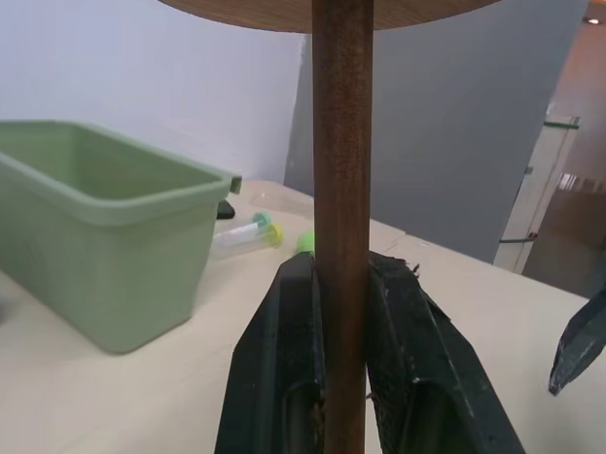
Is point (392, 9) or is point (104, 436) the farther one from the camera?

Point (104, 436)

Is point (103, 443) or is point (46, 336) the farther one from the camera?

Point (46, 336)

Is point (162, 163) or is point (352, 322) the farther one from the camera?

Point (162, 163)

